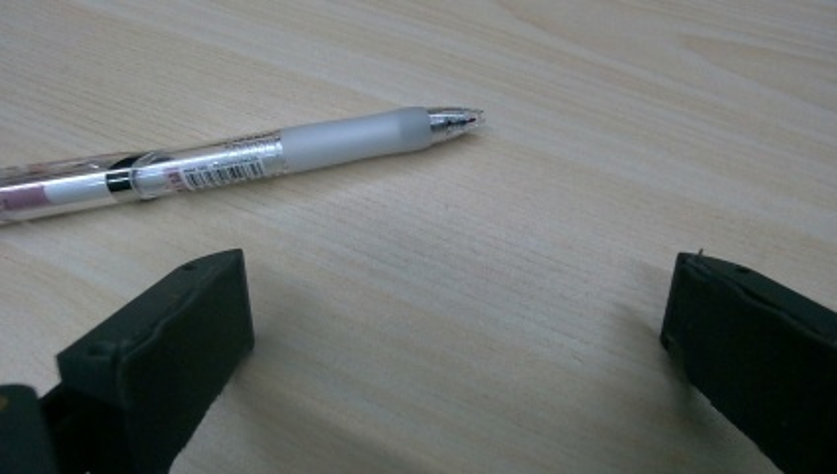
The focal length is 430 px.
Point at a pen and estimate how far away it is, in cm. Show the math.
Pixel: (54, 188)
Edge pixels: (237, 139), (243, 180)
Span in pixels = √((243 - 237)² + (180 - 139)²) = 41 px
True span ≈ 1.1 cm
Depth = focal length × true span / span in pixels = 430 × 1.1 / 41 = 11.5 cm
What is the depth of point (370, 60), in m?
0.14
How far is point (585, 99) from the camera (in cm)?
13.3
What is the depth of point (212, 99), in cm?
13.4
